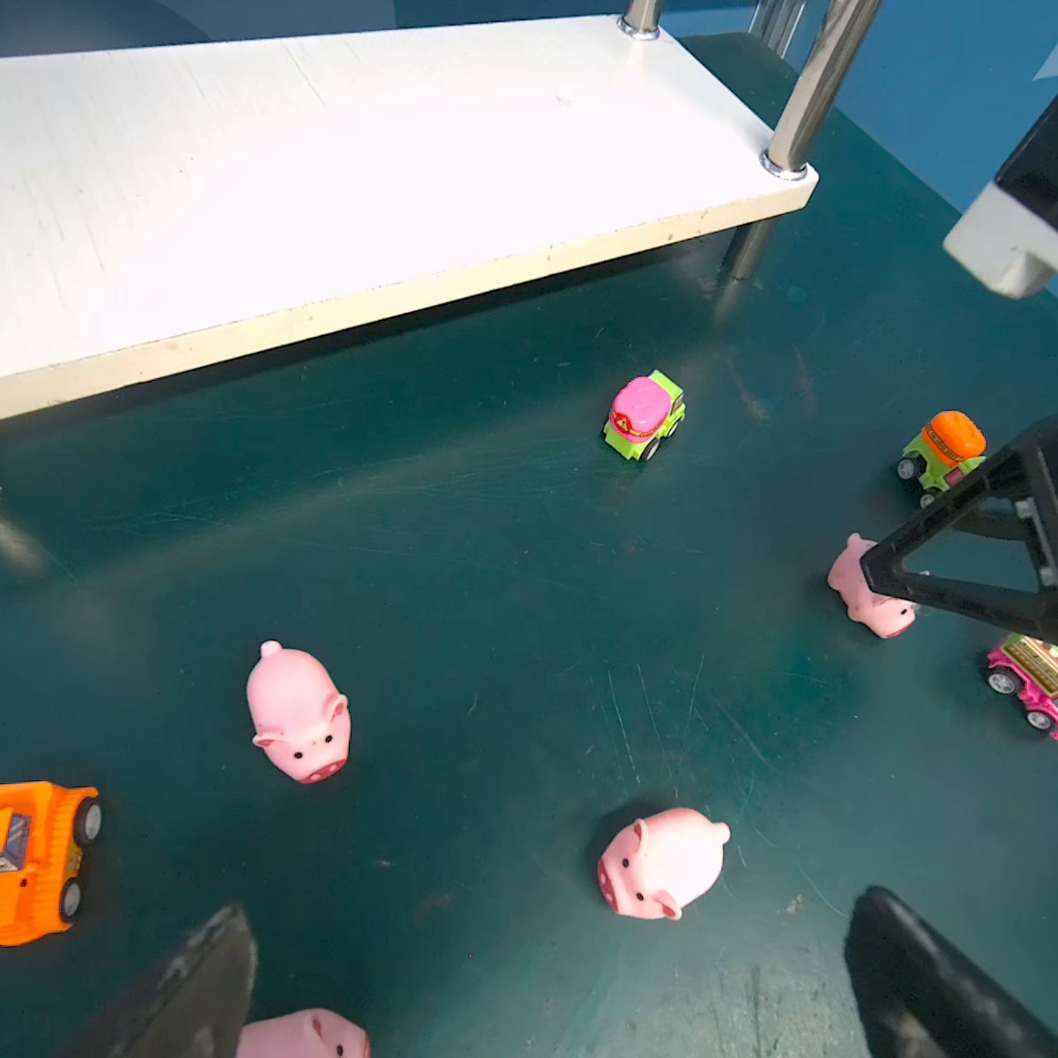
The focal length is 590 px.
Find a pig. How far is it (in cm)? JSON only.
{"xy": [665, 862], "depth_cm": 21.3}
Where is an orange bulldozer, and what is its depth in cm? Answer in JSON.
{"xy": [18, 862], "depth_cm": 17.8}
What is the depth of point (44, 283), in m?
0.23
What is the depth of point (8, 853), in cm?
17.5
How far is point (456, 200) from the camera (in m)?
0.29
